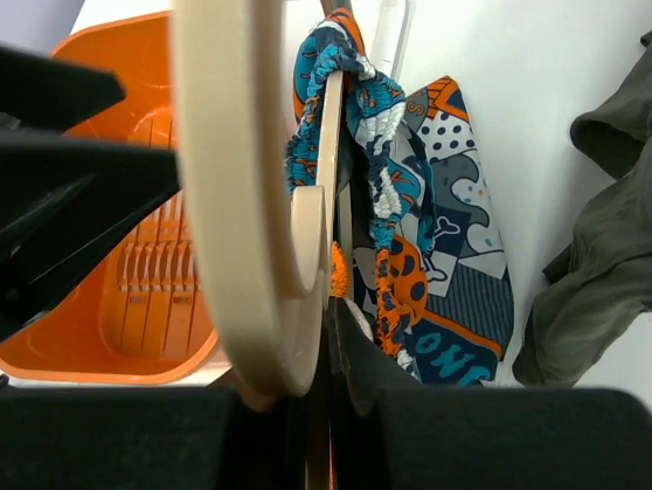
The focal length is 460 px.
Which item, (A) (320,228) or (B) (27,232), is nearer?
(A) (320,228)

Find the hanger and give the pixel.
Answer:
(251, 186)

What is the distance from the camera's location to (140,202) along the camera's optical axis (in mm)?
159

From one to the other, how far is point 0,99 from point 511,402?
244 mm

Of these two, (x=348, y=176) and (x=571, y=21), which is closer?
(x=348, y=176)

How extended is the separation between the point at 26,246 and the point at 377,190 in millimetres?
138

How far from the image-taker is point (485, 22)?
1.859ft

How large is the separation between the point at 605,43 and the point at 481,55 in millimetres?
134

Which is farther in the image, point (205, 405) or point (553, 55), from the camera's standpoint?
point (553, 55)

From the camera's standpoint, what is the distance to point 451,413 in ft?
0.109

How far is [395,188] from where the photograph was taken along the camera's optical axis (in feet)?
0.764

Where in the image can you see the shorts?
(413,230)

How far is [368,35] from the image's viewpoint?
0.606 meters

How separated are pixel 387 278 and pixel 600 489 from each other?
0.174m

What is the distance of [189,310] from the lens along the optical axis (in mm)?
548

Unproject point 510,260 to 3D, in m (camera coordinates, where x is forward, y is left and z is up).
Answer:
(0.484, -0.195, -0.016)

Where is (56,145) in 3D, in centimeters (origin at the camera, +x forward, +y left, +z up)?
(13.2, 7.8, 2.9)

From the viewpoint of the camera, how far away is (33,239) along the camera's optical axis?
0.459 ft

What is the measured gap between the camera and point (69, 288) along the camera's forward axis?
0.156 metres
